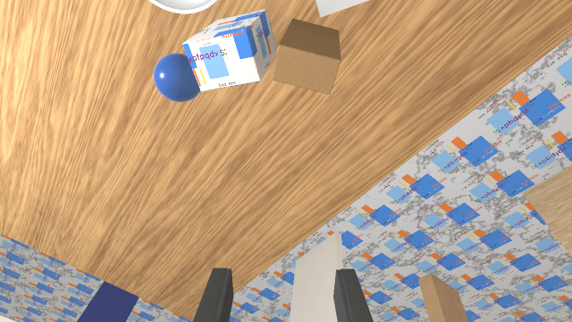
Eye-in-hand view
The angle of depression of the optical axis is 54°.
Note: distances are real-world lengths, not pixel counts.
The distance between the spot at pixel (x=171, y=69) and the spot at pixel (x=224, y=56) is 4.7 inches.
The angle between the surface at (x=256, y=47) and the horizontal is 89°.
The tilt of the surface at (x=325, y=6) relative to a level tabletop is 0°.
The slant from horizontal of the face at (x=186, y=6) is 43°.
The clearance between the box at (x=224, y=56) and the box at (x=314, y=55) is 0.6 inches.
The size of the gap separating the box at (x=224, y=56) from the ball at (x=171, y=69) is 1.4 inches.
